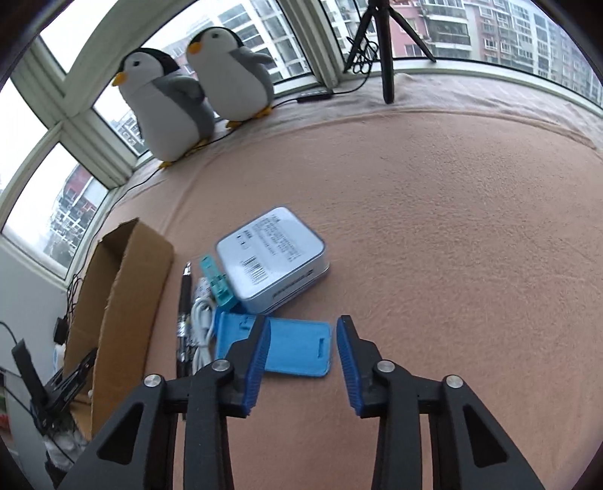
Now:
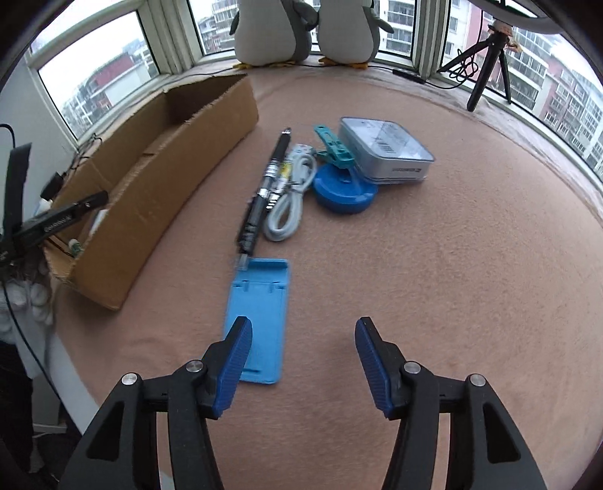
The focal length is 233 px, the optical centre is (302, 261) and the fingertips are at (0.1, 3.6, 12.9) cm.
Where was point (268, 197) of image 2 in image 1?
[187, 355]
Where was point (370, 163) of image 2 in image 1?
[246, 303]
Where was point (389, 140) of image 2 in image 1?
[264, 252]
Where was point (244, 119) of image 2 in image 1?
[158, 258]
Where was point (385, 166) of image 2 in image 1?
[262, 300]
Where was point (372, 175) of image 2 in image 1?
[255, 311]
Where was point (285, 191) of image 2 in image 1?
[196, 345]
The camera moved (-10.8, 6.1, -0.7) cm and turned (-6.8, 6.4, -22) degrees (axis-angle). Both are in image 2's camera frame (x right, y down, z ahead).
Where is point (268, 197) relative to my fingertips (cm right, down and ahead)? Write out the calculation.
In image 1: (187, 355)
Lens distortion: too large to triangulate
Depth ~ 16.2 cm
Right of the camera ~ -2.4 cm
Down from the camera ~ -4.6 cm
From the fingertips = (right, down, depth) - fingertips = (-2.4, -4.6, 16.2) - (0.1, 3.6, 12.9) = (-2.5, -8.2, 3.3) cm
Between the fingers? no
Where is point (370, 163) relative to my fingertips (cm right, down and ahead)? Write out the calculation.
In image 1: (246, 303)
Lens distortion: small
Without the rotation = (246, 303) rotated by (6.8, -6.4, 22) degrees = (212, 247)
Parallax in x = 212 - 370 = -158 px
Pixels from centre = 212 - 302 = -90 px
Depth = (focal length * move right - pixels from centre * move ahead) / parallax = (233 * (-10.8) - (-90) * (-0.7)) / (-158) = (-2516.4 - 63) / (-158) = -2579.4 / (-158) = 16.3 cm
Right of the camera ~ 5.2 cm
Down from the camera ~ -7.5 cm
From the fingertips = (right, down, depth) - fingertips = (5.2, -7.5, 16.3) - (0.1, 3.6, 12.9) = (5.1, -11.1, 3.4) cm
Between the fingers? no
